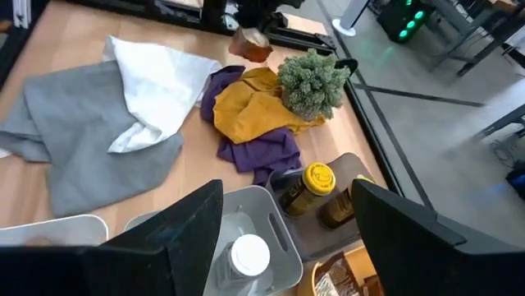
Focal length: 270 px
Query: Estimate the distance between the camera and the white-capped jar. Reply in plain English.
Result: 29.2 cm from the camera.
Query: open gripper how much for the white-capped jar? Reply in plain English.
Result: Around 4.5 cm across.
